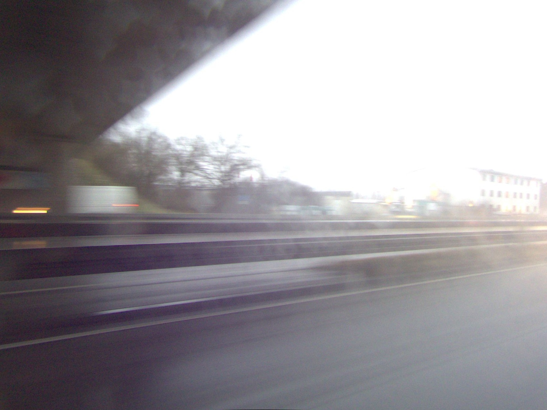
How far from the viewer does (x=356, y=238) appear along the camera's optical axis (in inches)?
324

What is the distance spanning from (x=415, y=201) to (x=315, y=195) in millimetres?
23231

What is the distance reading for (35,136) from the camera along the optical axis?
17.6 metres

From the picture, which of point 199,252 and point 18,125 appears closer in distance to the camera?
point 199,252

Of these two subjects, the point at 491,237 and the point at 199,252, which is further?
the point at 491,237

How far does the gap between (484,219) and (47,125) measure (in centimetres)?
1829

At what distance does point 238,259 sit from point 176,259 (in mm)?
1127

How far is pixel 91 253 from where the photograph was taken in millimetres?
4876

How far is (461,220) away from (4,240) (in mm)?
11219

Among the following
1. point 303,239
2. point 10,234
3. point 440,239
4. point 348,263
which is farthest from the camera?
point 440,239

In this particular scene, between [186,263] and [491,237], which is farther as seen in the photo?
[491,237]

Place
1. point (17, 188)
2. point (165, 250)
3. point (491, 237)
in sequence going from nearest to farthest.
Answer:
point (165, 250)
point (491, 237)
point (17, 188)

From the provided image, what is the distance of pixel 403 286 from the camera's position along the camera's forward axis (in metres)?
6.97

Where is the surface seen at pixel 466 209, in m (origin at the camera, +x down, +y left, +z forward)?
(0.73, -30.69, 54.44)

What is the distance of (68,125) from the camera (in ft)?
48.6

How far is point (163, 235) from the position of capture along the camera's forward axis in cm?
572

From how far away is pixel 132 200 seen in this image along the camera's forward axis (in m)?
23.9

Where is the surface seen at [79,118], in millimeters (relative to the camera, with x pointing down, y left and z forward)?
(-3466, 8100, 13845)

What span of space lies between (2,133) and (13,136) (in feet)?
2.83

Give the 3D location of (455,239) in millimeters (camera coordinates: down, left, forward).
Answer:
(969, -5327, 9965)

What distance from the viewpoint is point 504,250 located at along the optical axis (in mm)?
11425

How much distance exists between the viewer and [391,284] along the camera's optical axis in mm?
6914

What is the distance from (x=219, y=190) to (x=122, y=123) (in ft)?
51.9
